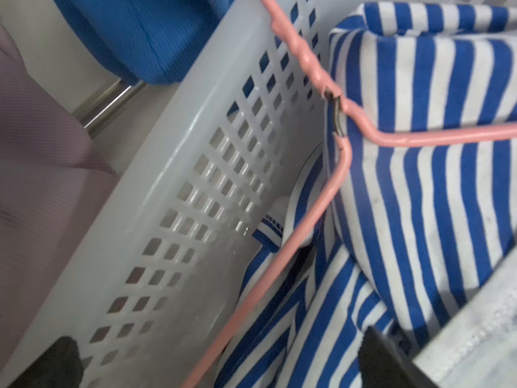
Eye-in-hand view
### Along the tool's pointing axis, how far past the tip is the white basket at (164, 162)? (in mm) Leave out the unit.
34

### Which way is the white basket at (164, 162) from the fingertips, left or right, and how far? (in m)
0.019 to the left

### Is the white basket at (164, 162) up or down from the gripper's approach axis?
up

